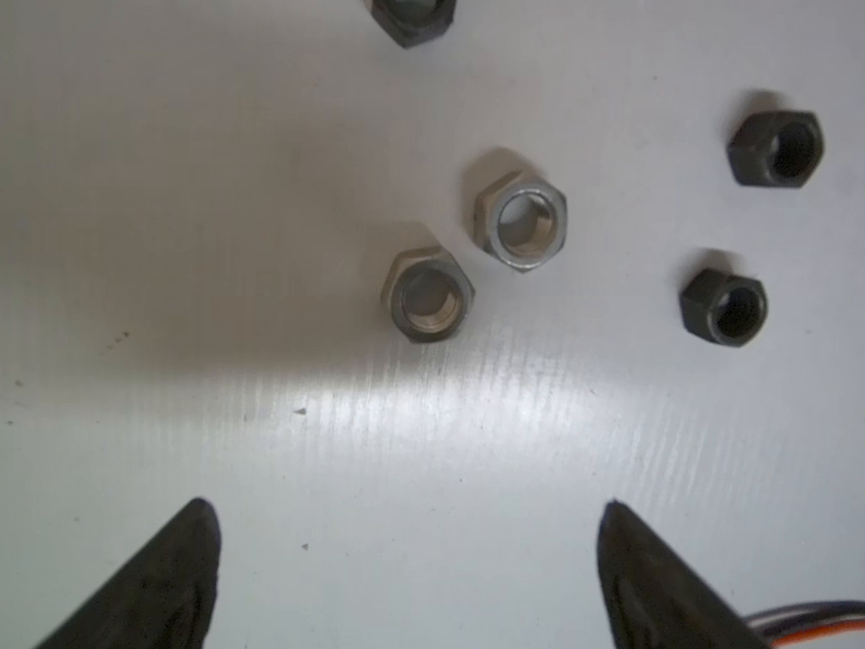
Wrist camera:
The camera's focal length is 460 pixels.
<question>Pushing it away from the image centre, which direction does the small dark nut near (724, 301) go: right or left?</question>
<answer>right</answer>
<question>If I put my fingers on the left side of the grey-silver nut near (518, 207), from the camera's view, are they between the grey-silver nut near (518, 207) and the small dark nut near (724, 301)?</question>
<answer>no</answer>
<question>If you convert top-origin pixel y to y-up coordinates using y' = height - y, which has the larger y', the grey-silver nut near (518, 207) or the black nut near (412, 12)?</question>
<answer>the black nut</answer>
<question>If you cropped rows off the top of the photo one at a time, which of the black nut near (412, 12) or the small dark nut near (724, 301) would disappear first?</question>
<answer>the black nut</answer>
